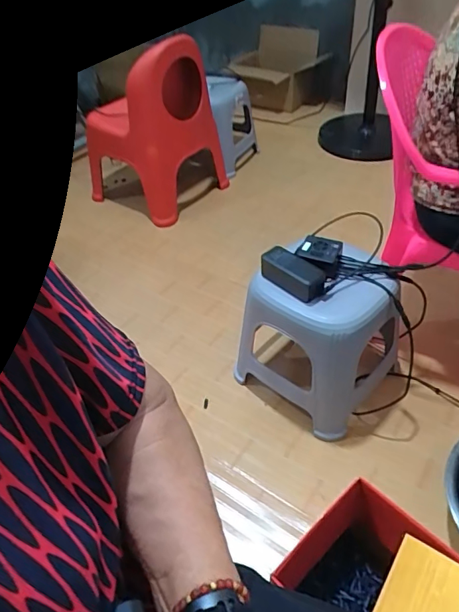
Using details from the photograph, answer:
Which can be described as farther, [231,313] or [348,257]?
[231,313]

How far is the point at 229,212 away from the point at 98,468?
1647mm

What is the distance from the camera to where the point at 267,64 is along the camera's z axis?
2.506 m

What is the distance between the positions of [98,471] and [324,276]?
68.6 cm

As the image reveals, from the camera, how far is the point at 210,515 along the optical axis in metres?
0.327

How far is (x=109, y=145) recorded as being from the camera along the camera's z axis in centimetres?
165.0

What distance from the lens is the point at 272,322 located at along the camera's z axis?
0.964m

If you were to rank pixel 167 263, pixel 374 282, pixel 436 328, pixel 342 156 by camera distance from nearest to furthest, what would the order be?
pixel 374 282 < pixel 436 328 < pixel 167 263 < pixel 342 156

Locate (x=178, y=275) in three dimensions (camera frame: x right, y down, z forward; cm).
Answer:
(-16.3, -9.6, 149.8)

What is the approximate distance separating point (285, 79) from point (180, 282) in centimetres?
139.9

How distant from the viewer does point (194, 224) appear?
5.958 ft

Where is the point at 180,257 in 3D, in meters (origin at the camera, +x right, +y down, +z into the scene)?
(-0.165, -0.161, 1.576)

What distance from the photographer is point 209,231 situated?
5.944ft

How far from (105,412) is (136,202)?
1641mm

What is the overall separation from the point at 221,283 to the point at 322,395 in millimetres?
590

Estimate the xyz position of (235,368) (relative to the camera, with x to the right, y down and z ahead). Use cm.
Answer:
(1.6, 15.5, 116.9)

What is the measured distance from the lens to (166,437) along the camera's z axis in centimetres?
35.4

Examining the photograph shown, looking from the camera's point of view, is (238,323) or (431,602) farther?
(238,323)

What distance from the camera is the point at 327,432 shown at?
1.025 meters

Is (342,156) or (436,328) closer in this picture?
(436,328)

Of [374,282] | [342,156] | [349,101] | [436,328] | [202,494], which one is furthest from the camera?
[349,101]

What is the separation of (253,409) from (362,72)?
185.4 centimetres

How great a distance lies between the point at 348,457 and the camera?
3.295 ft
